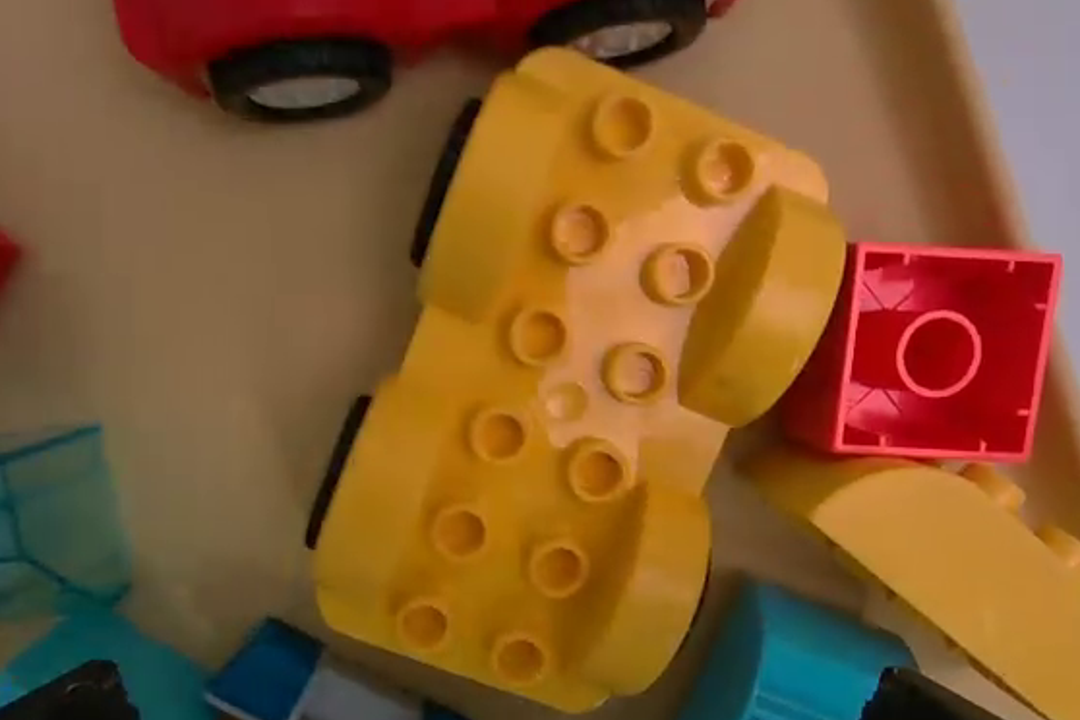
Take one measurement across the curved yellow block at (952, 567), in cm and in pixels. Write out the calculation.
Physical span: about 2.4 cm
Edges: (917, 612), (1015, 488)
Apparent span = sqrt((1015 - 917)^2 + (612 - 488)^2) = 158 px
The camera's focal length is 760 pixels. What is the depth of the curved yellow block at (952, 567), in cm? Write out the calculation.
Distance = focal length * physical span / apparent span = 760 * 2.4 / 158 = 11.5 cm
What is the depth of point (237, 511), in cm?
13.8
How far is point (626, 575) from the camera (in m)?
0.111
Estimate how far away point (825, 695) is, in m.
0.124
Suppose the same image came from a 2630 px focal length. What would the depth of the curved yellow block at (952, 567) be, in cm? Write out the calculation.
Distance = focal length * physical span / apparent span = 2630 * 2.4 / 158 = 39.9 cm
